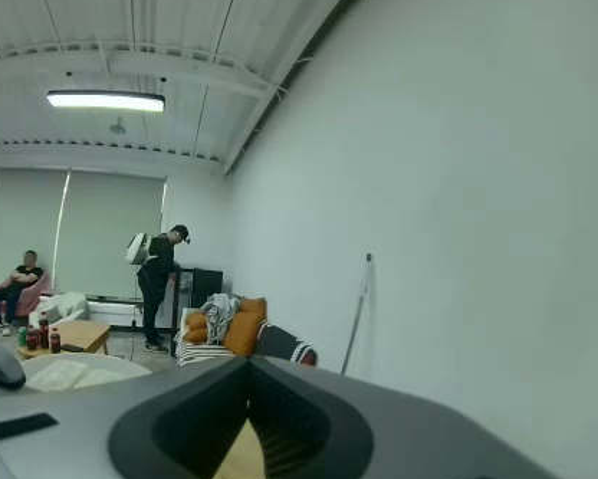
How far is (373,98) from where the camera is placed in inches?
37.13

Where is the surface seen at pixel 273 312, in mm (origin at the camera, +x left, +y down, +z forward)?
(181, 558, 1595)

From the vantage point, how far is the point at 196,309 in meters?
2.070

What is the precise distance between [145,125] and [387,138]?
2.871 metres

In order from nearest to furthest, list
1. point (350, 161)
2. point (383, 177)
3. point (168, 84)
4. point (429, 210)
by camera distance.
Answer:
point (429, 210) < point (383, 177) < point (350, 161) < point (168, 84)

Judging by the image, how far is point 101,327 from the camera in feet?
4.305

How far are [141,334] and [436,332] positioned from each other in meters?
3.290

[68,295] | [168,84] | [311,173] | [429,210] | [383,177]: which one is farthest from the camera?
[68,295]

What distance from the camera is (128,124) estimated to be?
2106 mm

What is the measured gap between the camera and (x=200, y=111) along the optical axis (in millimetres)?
2144

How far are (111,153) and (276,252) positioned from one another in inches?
124.27

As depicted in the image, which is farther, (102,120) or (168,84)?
(102,120)

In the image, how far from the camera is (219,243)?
3143 mm

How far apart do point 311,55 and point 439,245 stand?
168.6 centimetres

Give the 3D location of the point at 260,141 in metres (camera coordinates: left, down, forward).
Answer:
(0.394, -1.091, 2.299)

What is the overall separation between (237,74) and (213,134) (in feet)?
3.742

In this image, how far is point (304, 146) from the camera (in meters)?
1.468

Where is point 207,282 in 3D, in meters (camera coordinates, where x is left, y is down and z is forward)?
(1.089, 0.520, 2.431)

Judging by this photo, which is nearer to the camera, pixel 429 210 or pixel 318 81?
pixel 429 210

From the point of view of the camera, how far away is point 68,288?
211.0cm

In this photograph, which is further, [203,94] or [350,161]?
[203,94]

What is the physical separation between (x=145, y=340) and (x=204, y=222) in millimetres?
1867

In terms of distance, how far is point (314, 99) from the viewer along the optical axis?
4.566ft
